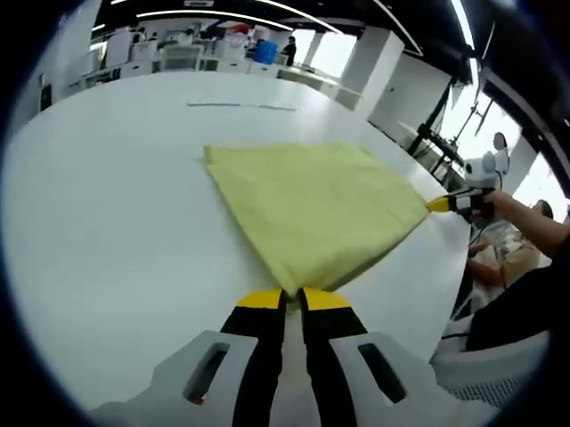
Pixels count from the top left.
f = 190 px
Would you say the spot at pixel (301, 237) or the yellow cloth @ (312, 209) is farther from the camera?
The yellow cloth @ (312, 209) is farther.
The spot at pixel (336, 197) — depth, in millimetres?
Roughly 232 millimetres.
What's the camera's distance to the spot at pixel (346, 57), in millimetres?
Roughly 3684 millimetres from the viewpoint.
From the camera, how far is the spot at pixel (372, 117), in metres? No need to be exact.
4.25 metres, roughly.
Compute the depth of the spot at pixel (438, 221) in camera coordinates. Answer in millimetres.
320 millimetres, roughly.
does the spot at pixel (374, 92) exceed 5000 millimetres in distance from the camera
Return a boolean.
False
